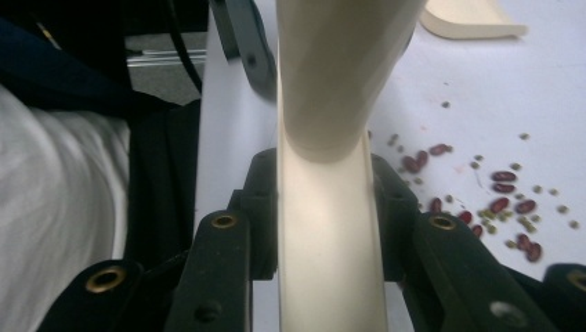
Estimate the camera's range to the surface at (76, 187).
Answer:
21 centimeters.
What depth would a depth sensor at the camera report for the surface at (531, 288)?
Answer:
6 centimeters.
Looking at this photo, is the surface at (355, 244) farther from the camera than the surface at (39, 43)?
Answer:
No.
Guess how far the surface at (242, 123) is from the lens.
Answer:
25 centimeters.
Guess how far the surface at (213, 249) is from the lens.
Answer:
6 centimeters.
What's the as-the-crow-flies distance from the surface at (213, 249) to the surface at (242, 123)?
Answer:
19 centimeters.
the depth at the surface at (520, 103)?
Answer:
27 centimeters.
